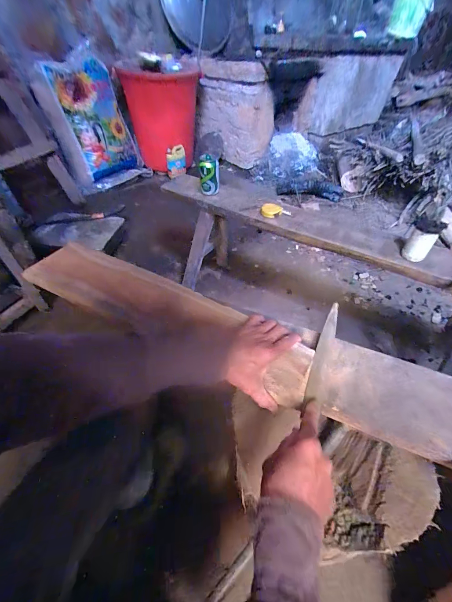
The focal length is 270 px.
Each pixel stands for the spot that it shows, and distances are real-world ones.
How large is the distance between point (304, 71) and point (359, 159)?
0.862 metres

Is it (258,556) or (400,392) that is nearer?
(258,556)

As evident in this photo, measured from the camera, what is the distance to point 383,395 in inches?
17.67

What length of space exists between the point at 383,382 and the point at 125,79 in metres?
2.628

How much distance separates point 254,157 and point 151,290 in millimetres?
1927

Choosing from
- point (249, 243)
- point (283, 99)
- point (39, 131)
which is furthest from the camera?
point (283, 99)

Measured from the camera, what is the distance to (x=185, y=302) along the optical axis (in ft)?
1.808

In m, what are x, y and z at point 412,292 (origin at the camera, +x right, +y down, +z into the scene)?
(0.890, -0.041, 1.287)

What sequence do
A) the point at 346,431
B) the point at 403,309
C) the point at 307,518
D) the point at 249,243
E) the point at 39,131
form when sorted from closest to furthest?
the point at 307,518 < the point at 346,431 < the point at 403,309 < the point at 249,243 < the point at 39,131

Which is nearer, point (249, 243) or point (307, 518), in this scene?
point (307, 518)

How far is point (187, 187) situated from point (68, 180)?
4.696ft

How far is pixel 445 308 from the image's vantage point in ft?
4.012

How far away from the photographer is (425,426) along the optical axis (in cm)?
40.9

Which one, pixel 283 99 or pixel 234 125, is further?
pixel 283 99

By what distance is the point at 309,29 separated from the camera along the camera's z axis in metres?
1.948

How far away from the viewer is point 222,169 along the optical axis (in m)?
2.160

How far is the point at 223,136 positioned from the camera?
6.631ft

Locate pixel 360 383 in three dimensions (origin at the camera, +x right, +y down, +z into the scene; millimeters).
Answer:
(230, 141, 459)

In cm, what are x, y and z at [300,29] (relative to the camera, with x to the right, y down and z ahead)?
(53.6, -196.3, 194.6)

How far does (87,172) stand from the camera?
1.889 m

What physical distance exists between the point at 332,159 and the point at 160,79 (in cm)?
136.4

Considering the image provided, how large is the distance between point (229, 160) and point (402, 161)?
4.072 ft

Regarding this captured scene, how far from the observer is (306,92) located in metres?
2.162
